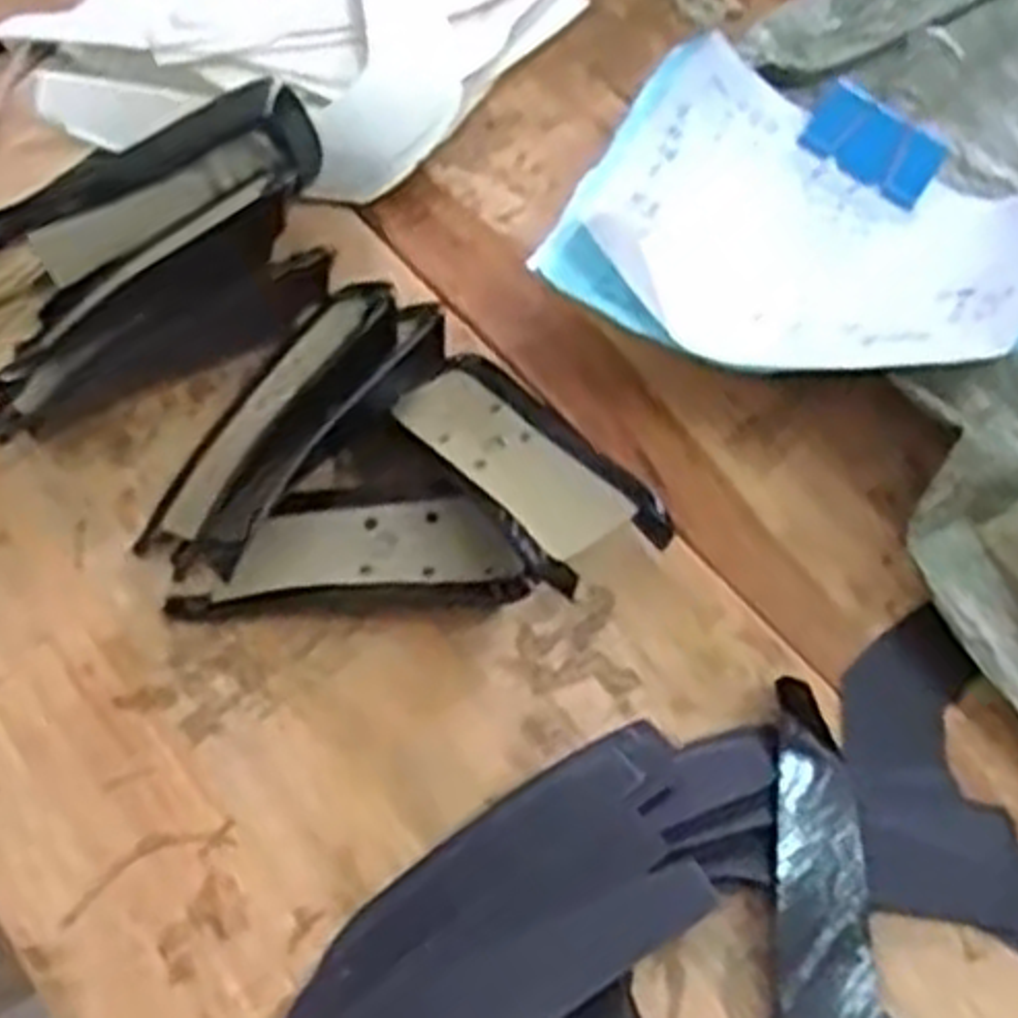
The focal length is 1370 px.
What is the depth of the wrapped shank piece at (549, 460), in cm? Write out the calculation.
Edge pixels: (400, 398), (574, 595)
Real size ≈ 8.5 cm
Size in the image = √((574 - 400)² + (595 - 398)²) = 263 px
Depth = focal length · real size / size in the image = 1370 · 8.5 / 263 = 44.3 cm
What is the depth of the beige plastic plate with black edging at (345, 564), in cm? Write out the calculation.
Edge pixels: (166, 598), (527, 577)
Real size ≈ 11.7 cm
Size in the image = √((527 - 166)² + (598 - 577)²) = 362 px
Depth = focal length · real size / size in the image = 1370 · 11.7 / 362 = 44.3 cm
